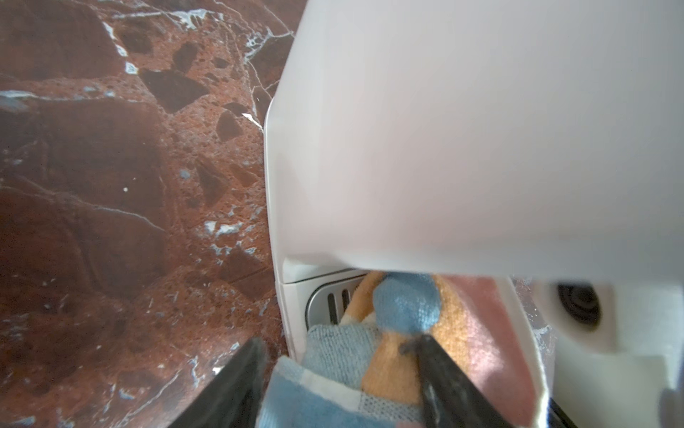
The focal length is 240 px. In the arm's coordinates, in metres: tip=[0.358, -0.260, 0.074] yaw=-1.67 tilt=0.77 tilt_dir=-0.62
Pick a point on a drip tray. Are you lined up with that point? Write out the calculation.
Drip tray: pixel (325, 300)
Spot straight below the gripper: (340, 348)
Error right in the picture ≈ 0.017 m, ignoring height (the point only appears left of the landing spot because of the viewpoint)
Error up in the picture ≈ 0.009 m
Picture right, in the arm's axes = (cos(yaw), sin(yaw)) = (cos(-1.67), sin(-1.67)) = (-0.099, -0.995)
Picture up, in the arm's axes = (-sin(yaw), cos(yaw)) = (0.995, -0.099)
Move = error right · picture right + error up · picture up = 0.017 · (-0.099, -0.995) + 0.009 · (0.995, -0.099) = (0.007, -0.018) m
New position = tip + move = (0.358, -0.260) + (0.007, -0.018) = (0.365, -0.278) m
Length of the move = √(0.007² + (-0.018)²) = 0.019 m
Lined up (within 0.02 m)? 0.019 < 0.02, so yes
